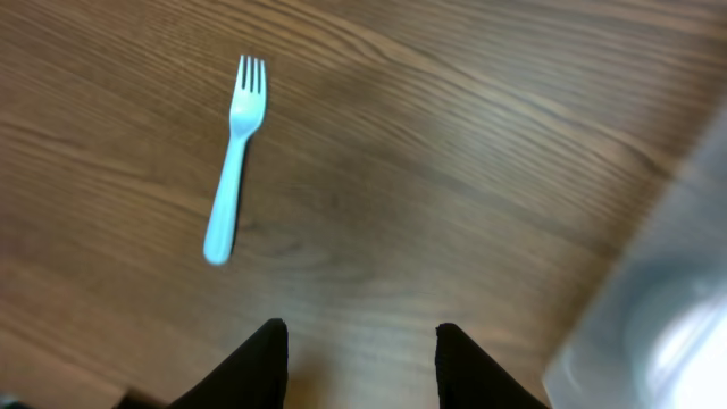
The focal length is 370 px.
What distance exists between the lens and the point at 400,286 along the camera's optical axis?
0.949 ft

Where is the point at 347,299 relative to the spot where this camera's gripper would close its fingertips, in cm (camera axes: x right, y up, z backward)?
(-1.3, -4.1, -20.1)

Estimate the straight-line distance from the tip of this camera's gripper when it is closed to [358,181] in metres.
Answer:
0.188

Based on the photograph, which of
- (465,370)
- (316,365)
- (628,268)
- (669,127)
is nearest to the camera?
(465,370)

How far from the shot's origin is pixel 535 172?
0.854 feet

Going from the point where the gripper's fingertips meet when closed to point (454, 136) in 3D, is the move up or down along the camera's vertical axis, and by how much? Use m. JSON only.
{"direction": "up", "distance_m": 0.083}

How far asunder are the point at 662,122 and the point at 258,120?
0.279 m

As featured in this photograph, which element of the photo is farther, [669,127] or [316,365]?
[316,365]

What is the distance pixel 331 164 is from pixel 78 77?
0.687ft

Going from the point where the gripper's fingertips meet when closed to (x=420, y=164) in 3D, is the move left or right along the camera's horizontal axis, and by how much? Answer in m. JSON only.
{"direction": "right", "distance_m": 0.041}

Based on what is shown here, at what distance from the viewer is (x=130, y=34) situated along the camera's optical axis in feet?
0.896

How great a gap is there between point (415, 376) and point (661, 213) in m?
0.220

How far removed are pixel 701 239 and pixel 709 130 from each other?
0.075m

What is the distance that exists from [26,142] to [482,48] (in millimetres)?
365

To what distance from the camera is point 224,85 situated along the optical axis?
0.273 metres

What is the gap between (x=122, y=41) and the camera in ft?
0.901

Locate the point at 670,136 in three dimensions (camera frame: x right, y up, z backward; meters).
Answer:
(0.206, 0.046, -0.246)

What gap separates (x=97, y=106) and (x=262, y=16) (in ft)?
0.498

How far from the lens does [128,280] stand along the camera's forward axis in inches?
12.43

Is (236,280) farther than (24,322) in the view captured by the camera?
No

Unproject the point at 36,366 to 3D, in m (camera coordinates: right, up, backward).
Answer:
(-0.311, -0.152, -0.346)

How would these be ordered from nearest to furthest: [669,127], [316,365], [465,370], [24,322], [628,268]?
[465,370] < [669,127] < [628,268] < [316,365] < [24,322]

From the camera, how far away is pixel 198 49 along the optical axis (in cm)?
27.0

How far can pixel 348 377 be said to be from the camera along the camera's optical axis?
0.311 m

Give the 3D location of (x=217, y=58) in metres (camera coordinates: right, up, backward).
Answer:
(-0.108, 0.108, -0.269)

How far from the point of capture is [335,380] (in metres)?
0.313
